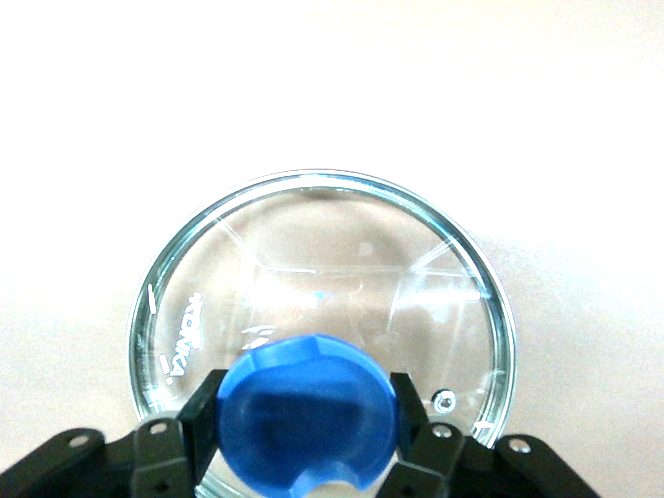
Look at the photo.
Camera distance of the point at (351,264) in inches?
The point at (351,264) lies at roughly 8.1 inches from the camera.
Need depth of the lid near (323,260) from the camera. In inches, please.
Along the camera's viewing axis, the lid near (323,260) is 8.0 inches out.
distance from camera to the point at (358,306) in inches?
Relative to the camera, the point at (358,306) sits at a depth of 8.2 inches.
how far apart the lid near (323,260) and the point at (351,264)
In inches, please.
A string stretched from the lid near (323,260) to the point at (351,264) would measure 0.6 inches.
